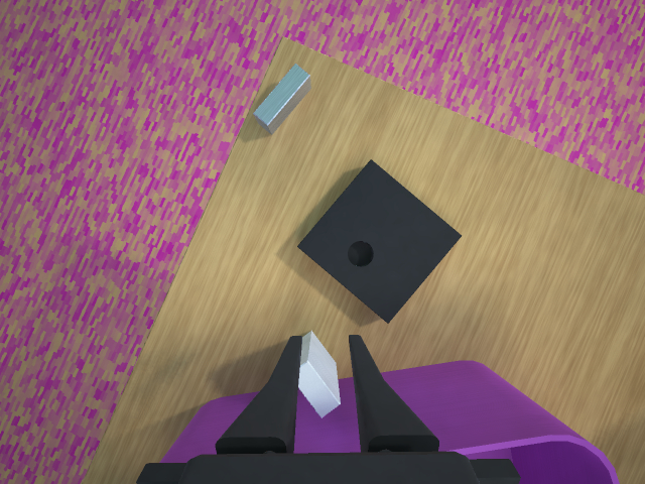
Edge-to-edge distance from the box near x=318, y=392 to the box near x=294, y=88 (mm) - 196 mm
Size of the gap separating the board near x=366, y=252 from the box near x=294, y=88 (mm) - 91 mm
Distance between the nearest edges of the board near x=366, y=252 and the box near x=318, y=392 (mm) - 54 mm
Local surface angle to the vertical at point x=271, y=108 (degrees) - 89°
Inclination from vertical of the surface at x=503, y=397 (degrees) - 0°
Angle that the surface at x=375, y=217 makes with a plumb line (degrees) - 90°
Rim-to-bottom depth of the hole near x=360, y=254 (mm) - 10 mm
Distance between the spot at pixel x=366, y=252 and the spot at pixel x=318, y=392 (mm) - 125 mm
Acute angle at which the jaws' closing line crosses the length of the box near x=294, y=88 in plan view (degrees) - 49°
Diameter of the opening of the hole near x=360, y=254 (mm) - 24 mm
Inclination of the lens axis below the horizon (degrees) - 89°
